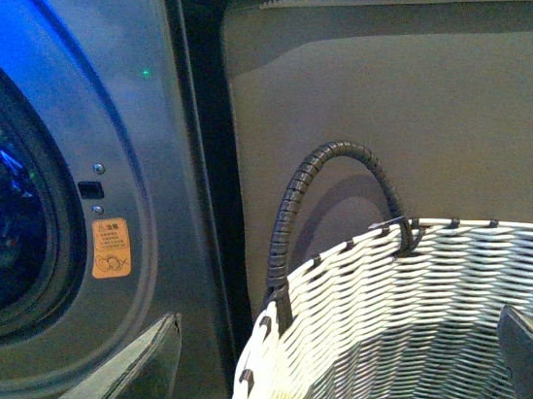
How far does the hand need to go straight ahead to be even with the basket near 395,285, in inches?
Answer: About 7.8 inches
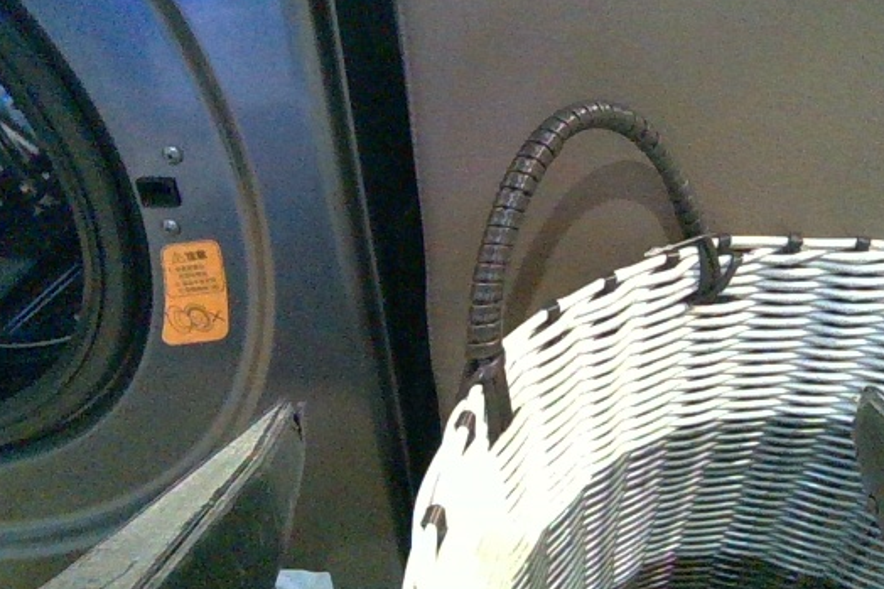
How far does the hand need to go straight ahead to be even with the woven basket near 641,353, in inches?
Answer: About 7.3 inches
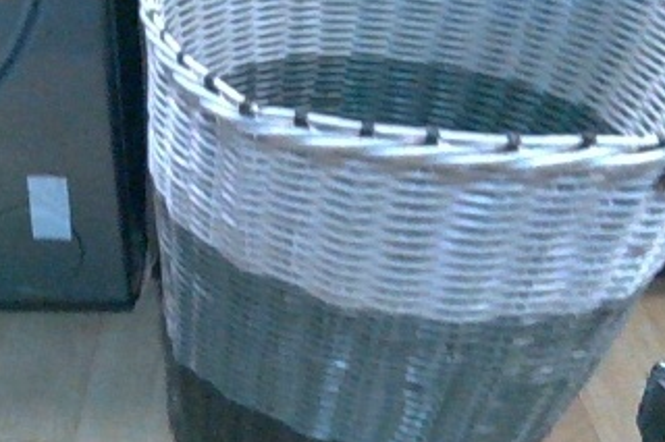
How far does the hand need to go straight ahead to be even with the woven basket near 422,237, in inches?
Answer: About 12.9 inches
